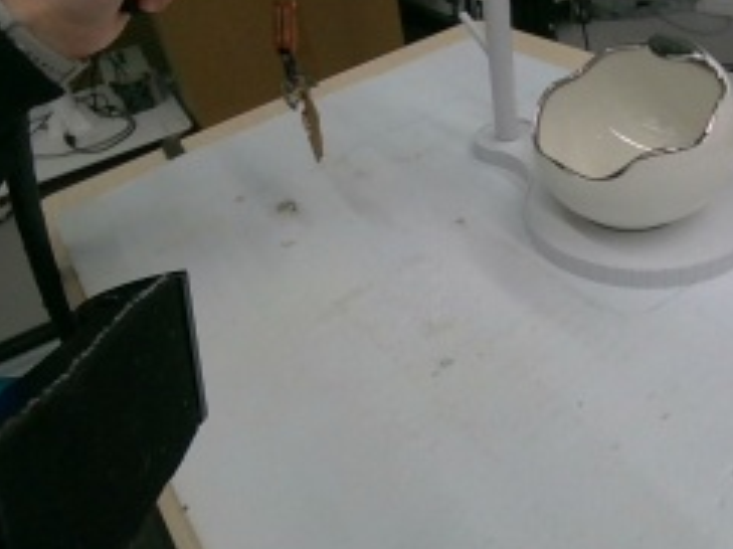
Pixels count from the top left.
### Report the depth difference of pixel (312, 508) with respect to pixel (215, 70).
-79.0 inches

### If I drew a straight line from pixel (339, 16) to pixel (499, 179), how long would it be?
81.1 inches

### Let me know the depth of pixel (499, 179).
21.1 inches

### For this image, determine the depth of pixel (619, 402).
13.4 inches

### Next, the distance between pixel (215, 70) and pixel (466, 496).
88.8 inches

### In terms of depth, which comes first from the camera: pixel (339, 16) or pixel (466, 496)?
pixel (466, 496)

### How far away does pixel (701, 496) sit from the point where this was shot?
11.5 inches

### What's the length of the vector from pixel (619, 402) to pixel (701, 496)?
2.5 inches

